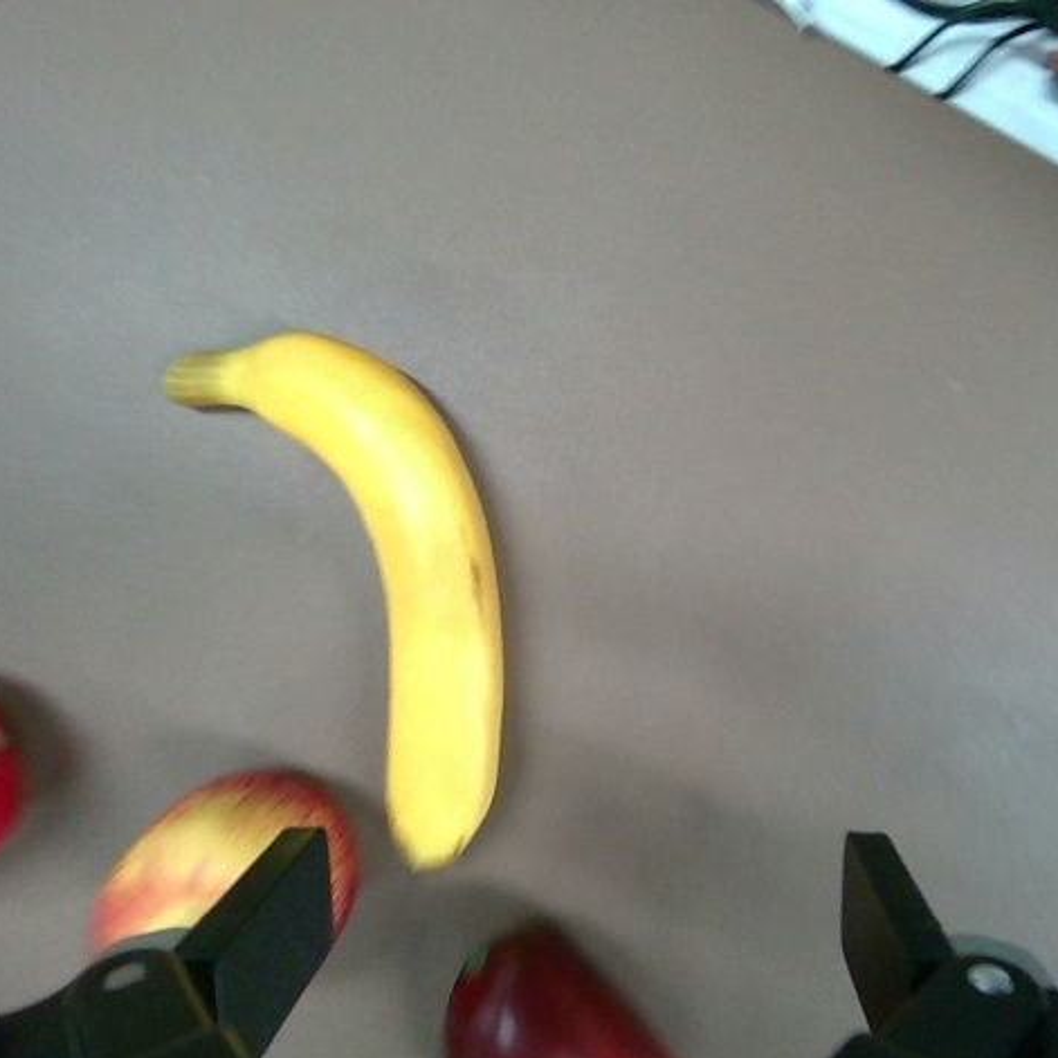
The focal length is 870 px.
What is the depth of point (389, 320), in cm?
30.3
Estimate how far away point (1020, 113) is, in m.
0.312
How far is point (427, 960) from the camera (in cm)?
31.3
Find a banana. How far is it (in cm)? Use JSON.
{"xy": [331, 394], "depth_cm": 27.2}
